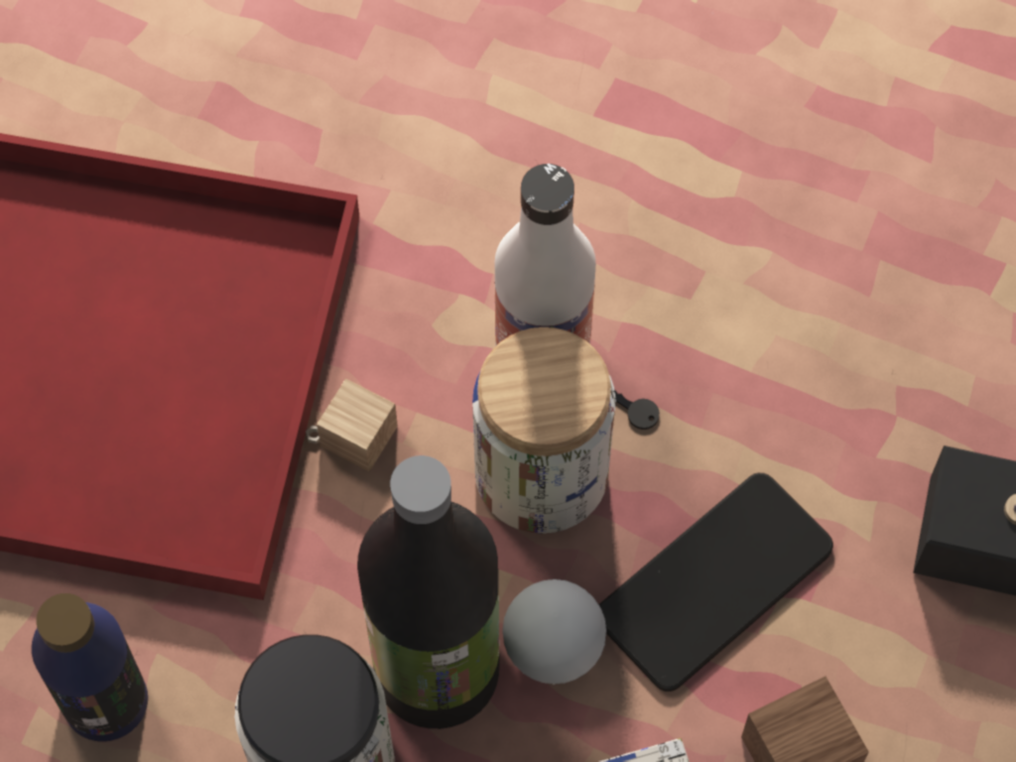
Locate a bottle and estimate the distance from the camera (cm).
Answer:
(545, 261), 140.1 cm

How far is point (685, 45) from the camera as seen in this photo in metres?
1.66

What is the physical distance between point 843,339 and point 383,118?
0.34 m

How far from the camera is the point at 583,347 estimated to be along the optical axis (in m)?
1.42

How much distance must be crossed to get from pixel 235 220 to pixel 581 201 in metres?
0.23

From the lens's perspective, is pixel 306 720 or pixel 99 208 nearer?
pixel 306 720

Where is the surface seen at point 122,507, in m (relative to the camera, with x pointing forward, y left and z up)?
(1.521, 0.240, -0.079)

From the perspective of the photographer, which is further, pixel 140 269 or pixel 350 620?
pixel 140 269

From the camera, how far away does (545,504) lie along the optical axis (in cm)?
146.7

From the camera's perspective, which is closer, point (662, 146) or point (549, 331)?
point (549, 331)

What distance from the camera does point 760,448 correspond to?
60.67 inches

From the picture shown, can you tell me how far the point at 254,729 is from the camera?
1328mm

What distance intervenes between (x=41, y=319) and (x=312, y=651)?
0.35 m

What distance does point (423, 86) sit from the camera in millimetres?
1650

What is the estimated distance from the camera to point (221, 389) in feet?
5.10

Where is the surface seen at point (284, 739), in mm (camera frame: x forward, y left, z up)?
(1326, 122, -195)

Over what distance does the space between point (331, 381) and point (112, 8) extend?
1.060 feet

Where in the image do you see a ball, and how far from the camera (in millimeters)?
[554,631], 1428 millimeters

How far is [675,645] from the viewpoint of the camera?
1.48 meters
